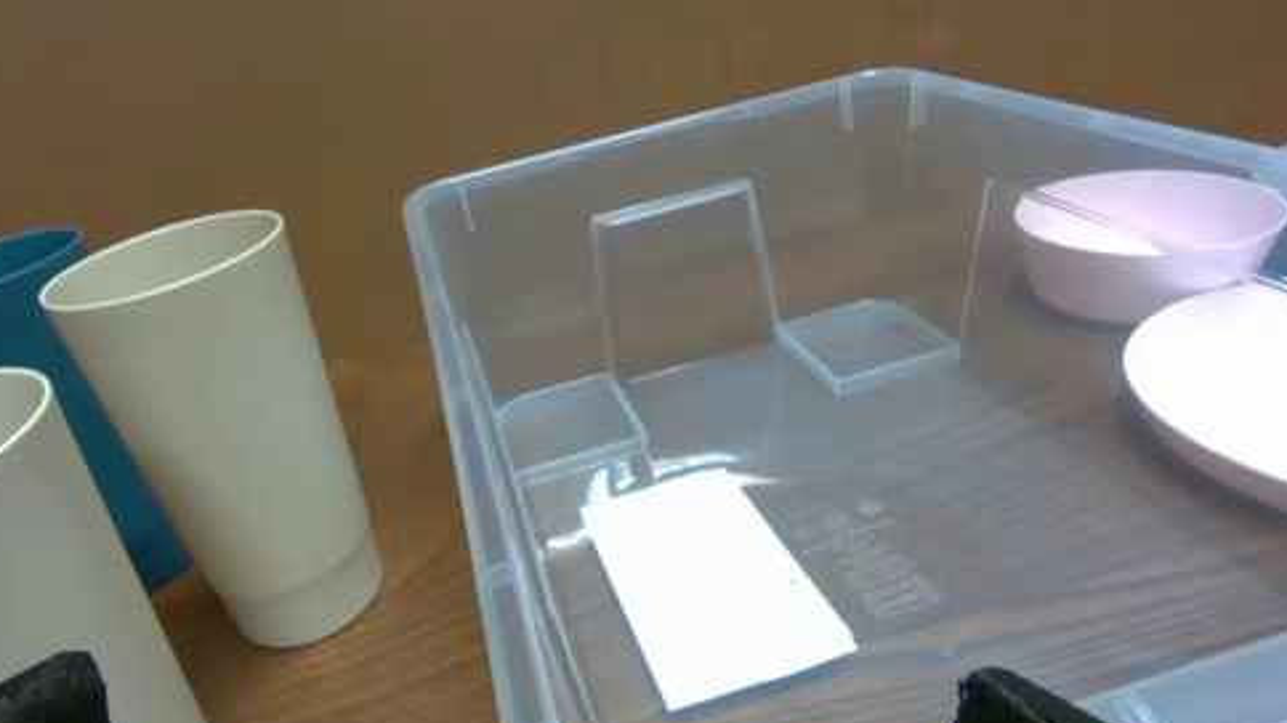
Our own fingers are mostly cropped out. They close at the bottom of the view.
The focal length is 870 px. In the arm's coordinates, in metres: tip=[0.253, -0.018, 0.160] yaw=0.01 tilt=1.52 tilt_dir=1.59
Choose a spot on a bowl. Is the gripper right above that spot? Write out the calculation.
Bowl: pixel (1139, 240)
Going straight down, the gripper lands: below the picture
Offset right in the picture: about 0.208 m
Offset up in the picture: about 0.232 m
Picture right, in the arm's axes = (cos(yaw), sin(yaw)) = (cos(0.01), sin(0.01)) = (1.000, 0.010)
Picture up, in the arm's axes = (-sin(yaw), cos(yaw)) = (-0.010, 1.000)
Move = offset right * picture right + offset up * picture up = 0.208 * (1.000, 0.010) + 0.232 * (-0.010, 1.000) = (0.206, 0.234) m
Target = tip + move = (0.253, -0.018) + (0.206, 0.234) = (0.459, 0.216) m
Distance to move = sqrt(0.206^2 + 0.234^2) = 0.312 m
Lined up (within 0.02 m)? 0.312 >= 0.02, so no
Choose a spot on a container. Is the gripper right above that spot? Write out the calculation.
Container: pixel (732, 301)
Going straight down, the gripper lands: below the picture
Offset right in the picture: about 0.082 m
Offset up in the picture: about 0.368 m
Picture right, in the arm's axes = (cos(yaw), sin(yaw)) = (cos(0.01), sin(0.01)) = (1.000, 0.010)
Picture up, in the arm's axes = (-sin(yaw), cos(yaw)) = (-0.010, 1.000)
Move = offset right * picture right + offset up * picture up = 0.082 * (1.000, 0.010) + 0.368 * (-0.010, 1.000) = (0.078, 0.369) m
Target = tip + move = (0.253, -0.018) + (0.078, 0.369) = (0.331, 0.351) m
Distance to move = sqrt(0.078^2 + 0.369^2) = 0.377 m
Lined up (within 0.02 m)? 0.377 >= 0.02, so no
